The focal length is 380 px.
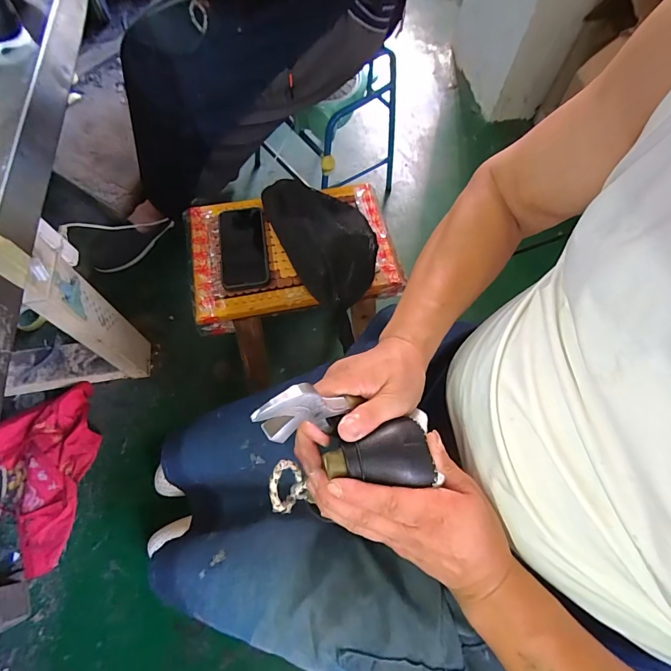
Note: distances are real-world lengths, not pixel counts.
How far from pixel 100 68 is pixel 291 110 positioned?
3.866ft

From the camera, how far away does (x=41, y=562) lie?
854 mm

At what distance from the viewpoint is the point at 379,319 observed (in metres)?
0.545

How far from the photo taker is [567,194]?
310mm

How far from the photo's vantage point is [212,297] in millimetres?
627

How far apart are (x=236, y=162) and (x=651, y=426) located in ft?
3.327

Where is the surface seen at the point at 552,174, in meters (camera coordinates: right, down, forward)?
(0.178, -0.134, 0.315)

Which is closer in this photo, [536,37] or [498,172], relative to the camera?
[498,172]

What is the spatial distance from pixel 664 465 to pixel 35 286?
78.6 centimetres

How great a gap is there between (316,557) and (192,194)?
0.960m

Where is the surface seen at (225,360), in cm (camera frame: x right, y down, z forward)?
(-33.8, 7.4, 116.4)

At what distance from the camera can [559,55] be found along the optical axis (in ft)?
4.376

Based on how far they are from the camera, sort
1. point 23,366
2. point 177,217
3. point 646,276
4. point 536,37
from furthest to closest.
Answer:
point 536,37, point 177,217, point 23,366, point 646,276

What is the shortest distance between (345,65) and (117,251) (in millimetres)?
862

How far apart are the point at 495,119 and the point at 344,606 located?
1.734 meters

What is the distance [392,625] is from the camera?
1.211ft

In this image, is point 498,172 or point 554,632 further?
point 498,172

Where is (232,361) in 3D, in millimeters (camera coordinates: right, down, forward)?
(-317, 76, 1164)

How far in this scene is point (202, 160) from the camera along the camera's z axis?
2.931 ft

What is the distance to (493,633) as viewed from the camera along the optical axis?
28.4cm

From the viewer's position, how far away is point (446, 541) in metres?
0.284

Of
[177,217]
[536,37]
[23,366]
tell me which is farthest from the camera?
[536,37]

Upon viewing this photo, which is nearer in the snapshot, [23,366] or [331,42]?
[331,42]
